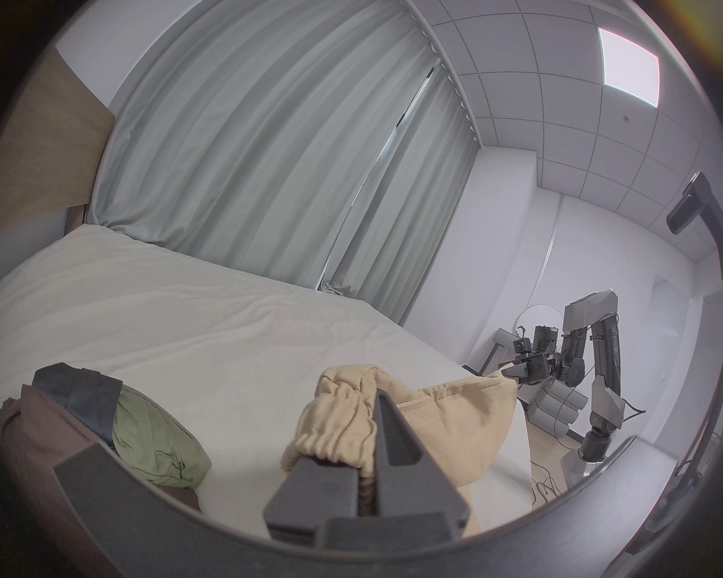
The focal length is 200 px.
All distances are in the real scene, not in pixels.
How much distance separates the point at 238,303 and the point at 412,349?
88.7 centimetres

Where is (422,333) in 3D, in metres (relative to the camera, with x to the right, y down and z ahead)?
(0.725, 0.527, 2.215)

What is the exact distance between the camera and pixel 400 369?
0.718 meters

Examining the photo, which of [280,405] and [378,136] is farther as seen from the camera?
[378,136]

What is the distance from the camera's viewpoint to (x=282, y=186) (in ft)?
3.130

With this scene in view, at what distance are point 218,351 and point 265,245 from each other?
82.2 cm

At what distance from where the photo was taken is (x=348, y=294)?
1.627 metres

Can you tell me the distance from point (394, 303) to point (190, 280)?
5.895 feet

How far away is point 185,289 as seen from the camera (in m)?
0.491

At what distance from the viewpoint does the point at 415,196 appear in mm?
1639

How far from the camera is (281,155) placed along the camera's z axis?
2.855 ft

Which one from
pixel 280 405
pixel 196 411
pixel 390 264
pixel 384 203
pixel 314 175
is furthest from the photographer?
pixel 390 264

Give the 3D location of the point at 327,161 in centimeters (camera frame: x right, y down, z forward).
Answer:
(-20.4, -77.3, 104.3)

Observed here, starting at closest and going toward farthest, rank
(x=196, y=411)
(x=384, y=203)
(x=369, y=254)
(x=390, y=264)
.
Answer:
(x=196, y=411), (x=384, y=203), (x=369, y=254), (x=390, y=264)

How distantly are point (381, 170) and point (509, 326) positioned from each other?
2267mm

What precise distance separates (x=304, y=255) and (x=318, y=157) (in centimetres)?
61.2

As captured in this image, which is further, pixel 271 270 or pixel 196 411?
pixel 271 270

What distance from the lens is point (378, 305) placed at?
1.919 m

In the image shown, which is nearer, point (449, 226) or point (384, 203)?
point (384, 203)

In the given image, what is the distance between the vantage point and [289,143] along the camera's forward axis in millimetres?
861

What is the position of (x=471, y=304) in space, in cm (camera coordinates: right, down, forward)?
(124.5, 17.2, 201.1)

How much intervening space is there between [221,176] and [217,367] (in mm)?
918

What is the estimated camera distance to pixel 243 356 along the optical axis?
1.292 ft
